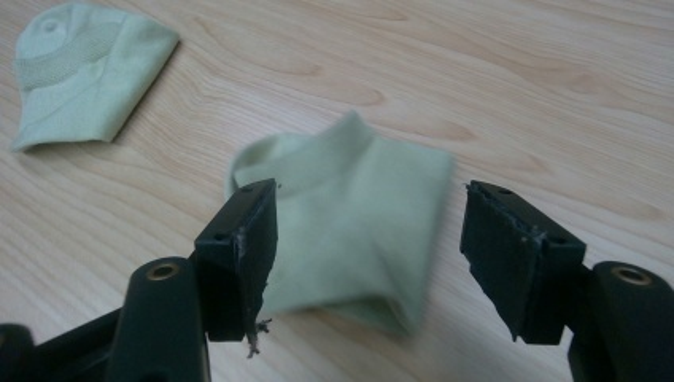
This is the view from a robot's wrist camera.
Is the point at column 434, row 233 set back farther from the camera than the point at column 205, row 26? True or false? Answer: False
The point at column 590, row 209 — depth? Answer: 15.2 cm
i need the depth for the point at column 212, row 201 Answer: 16.6 cm
